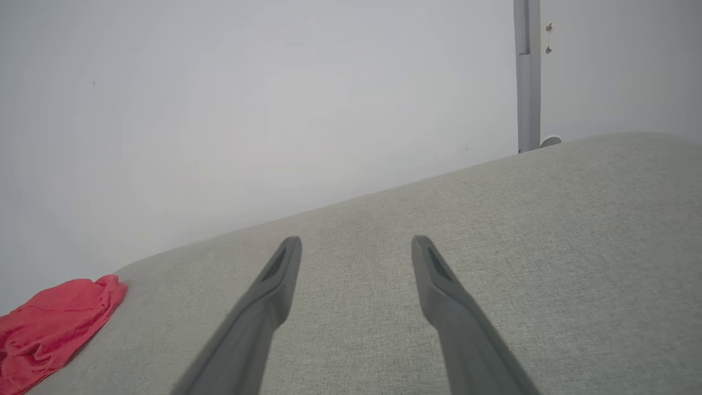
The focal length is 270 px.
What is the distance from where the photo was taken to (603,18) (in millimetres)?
468

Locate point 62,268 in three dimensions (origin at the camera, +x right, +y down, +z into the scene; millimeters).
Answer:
(-932, 234, 835)

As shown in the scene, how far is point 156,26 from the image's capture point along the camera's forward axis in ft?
1.584

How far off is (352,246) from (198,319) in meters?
0.209

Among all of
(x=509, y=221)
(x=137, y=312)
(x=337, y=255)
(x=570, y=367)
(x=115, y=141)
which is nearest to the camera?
(x=570, y=367)

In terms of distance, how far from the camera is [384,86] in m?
0.513

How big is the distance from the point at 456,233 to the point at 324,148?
14.18 inches

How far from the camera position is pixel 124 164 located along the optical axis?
2.062 ft

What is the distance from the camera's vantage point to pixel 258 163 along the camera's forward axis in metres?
0.605

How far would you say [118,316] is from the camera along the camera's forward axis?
16.18 inches

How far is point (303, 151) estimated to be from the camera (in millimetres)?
585

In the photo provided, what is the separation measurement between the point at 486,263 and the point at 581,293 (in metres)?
0.071

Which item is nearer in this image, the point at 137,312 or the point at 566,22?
the point at 137,312

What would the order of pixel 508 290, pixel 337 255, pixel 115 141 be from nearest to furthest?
1. pixel 508 290
2. pixel 337 255
3. pixel 115 141

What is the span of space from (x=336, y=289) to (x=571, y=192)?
0.902 ft

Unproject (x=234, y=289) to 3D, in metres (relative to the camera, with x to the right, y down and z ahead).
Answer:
(-0.151, 0.121, 0.351)

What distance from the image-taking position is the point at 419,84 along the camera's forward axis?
0.508 metres

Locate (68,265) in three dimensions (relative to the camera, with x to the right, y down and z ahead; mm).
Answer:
(-906, 223, 831)

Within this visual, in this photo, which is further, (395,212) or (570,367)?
(395,212)

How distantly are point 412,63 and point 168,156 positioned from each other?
0.558 metres

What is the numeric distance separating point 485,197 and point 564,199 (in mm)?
78

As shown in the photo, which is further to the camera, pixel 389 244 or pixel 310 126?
pixel 310 126

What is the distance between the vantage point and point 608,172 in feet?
0.986
